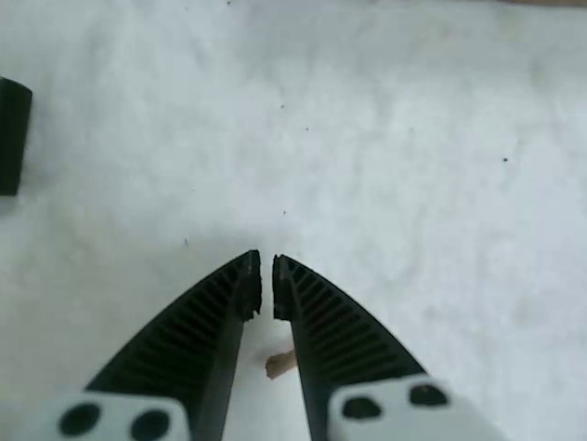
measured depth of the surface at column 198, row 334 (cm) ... 10.0
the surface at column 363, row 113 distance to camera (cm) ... 17.7
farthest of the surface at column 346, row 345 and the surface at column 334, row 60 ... surface at column 334, row 60
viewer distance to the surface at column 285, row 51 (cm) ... 17.5
